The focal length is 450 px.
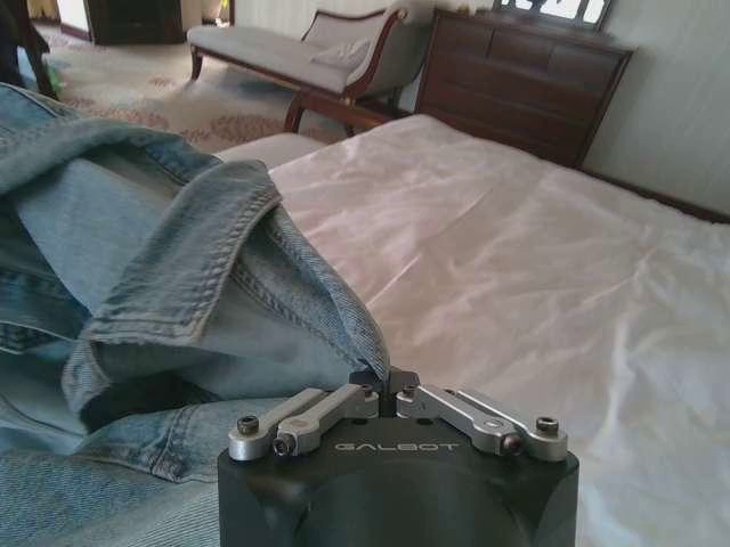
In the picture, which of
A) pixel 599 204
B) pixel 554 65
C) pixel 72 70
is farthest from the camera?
pixel 72 70

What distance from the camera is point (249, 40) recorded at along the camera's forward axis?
11.309ft

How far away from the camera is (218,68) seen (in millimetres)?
4039

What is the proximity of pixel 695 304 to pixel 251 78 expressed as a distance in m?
3.93

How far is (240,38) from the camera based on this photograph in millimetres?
3432

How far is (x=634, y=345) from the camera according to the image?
0.73 metres

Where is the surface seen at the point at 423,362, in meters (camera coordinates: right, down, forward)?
(0.090, 0.122, 0.623)

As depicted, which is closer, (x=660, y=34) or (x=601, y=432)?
(x=601, y=432)

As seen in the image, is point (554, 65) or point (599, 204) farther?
point (554, 65)

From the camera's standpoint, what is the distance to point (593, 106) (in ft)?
8.33

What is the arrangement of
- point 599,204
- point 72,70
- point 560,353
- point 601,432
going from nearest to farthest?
point 601,432
point 560,353
point 599,204
point 72,70

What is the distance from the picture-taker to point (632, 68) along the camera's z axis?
277.2 cm

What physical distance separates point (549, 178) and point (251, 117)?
7.965ft

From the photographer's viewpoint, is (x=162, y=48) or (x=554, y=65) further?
(x=162, y=48)

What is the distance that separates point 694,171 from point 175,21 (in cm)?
474.8

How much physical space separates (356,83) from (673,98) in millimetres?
1988

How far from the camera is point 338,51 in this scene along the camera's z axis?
3.05m

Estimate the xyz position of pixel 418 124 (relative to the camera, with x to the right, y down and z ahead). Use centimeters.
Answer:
(19.2, -49.7, 146.3)

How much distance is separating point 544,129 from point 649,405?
2470mm

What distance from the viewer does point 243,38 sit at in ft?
11.33

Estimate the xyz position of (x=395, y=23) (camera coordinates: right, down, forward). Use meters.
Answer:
(0.216, -1.526, 2.673)

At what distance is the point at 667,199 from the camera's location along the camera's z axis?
2.96m

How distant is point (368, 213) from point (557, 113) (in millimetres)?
2227
